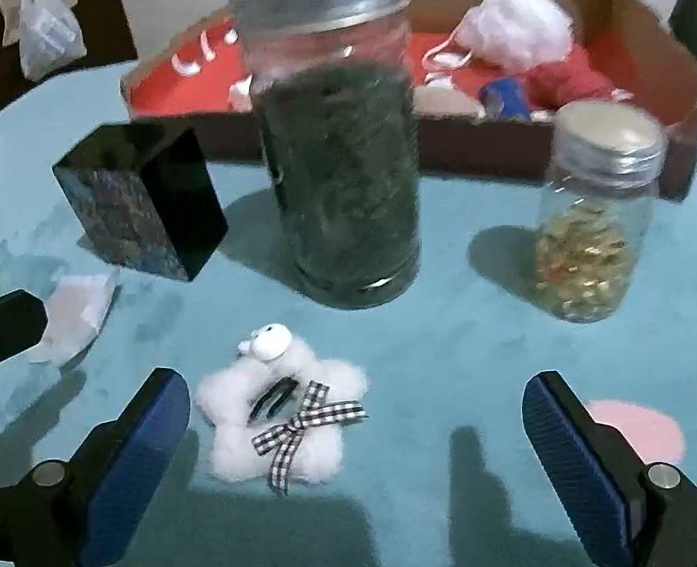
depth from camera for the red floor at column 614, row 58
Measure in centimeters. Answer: Around 31.8 cm.
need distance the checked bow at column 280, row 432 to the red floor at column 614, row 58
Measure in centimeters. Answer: Around 38.0 cm.
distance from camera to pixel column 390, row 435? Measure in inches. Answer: Around 6.1 in.
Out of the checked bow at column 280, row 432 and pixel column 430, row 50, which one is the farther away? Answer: Pixel column 430, row 50.
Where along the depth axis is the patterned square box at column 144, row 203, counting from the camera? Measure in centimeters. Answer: Around 18.8 cm.
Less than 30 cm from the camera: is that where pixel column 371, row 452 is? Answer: Yes.
